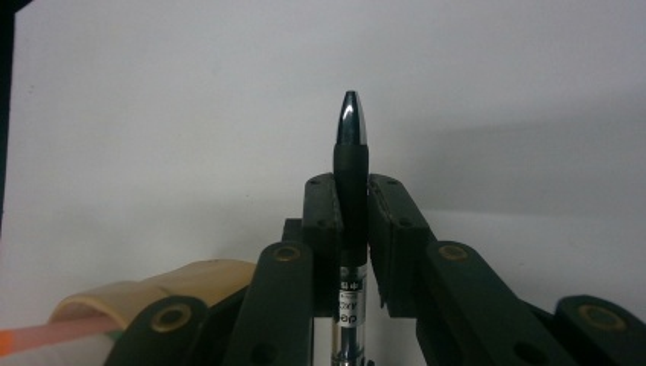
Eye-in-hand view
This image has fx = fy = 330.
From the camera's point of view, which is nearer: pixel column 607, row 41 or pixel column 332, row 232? pixel column 332, row 232
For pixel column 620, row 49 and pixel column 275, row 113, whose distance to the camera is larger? pixel column 275, row 113
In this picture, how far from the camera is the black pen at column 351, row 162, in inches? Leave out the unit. 3.5
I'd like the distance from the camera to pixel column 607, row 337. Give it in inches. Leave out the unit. 2.0
